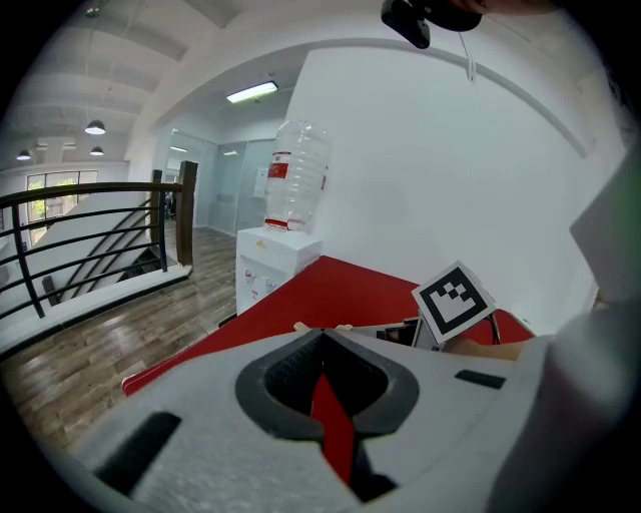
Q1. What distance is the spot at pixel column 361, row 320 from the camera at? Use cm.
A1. about 34.8 centimetres

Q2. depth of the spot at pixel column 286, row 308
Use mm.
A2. about 336 millimetres

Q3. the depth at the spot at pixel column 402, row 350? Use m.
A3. about 0.073 metres

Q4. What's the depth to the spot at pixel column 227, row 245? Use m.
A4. about 2.775 metres

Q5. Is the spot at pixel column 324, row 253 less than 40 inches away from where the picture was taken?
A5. yes

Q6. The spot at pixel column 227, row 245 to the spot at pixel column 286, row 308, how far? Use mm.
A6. about 3054 millimetres

